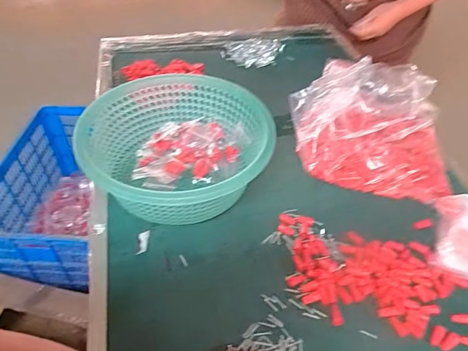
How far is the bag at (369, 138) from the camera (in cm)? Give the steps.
Edge pixels: (290, 112), (436, 112)
True size: about 24.4 cm
Size in pixels = 436 - 290 = 146 px
Focal length: about 380 px
Depth = focal length * true size / size in pixels = 380 * 24.4 / 146 = 63.5 cm
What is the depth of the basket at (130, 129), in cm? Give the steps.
Edge pixels: (72, 146), (275, 146)
True size: about 31.6 cm
Size in pixels = 275 - 72 = 203 px
Depth = focal length * true size / size in pixels = 380 * 31.6 / 203 = 59.2 cm
